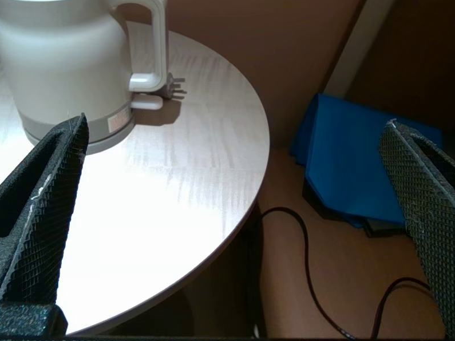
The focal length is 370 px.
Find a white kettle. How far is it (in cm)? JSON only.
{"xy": [66, 46], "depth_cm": 32.9}
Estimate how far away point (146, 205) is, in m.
0.345
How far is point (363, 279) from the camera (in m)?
0.638
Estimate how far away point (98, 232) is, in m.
0.327
